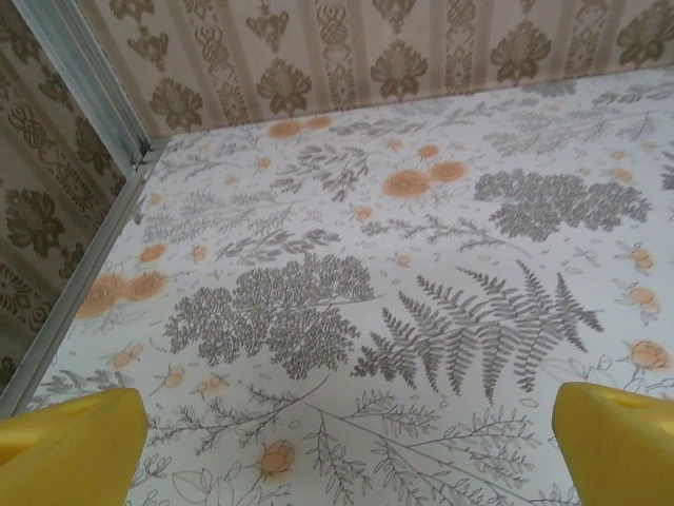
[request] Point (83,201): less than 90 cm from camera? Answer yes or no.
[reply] yes
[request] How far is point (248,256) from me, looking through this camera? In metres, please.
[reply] The depth is 0.344 m.
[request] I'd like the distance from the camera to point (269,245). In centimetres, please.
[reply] Around 34.9 cm.
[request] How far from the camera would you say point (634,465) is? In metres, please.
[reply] 0.070 m, roughly.
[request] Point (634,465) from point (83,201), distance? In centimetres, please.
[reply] About 53.6 cm, straight-line.
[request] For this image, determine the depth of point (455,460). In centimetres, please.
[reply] Approximately 21.4 cm.
